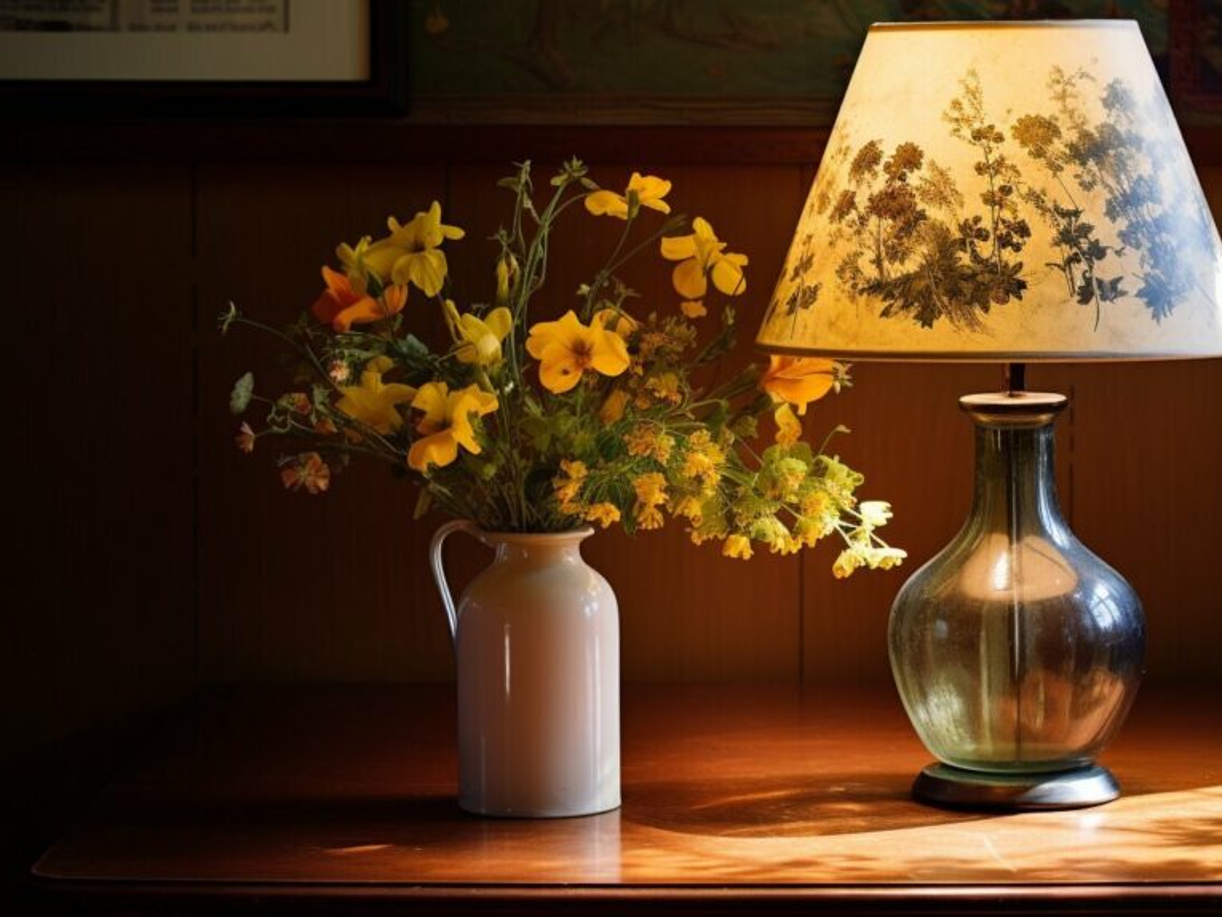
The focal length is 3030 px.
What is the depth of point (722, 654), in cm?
265.2
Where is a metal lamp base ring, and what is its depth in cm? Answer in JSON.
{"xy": [1015, 788], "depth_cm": 217.8}
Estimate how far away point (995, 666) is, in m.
2.185
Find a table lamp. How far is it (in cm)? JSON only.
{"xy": [1007, 277], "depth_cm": 209.3}
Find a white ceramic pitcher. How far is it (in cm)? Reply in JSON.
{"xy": [535, 678], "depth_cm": 217.3}
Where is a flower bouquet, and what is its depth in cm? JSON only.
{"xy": [561, 385], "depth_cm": 213.2}
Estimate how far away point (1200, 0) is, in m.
2.572
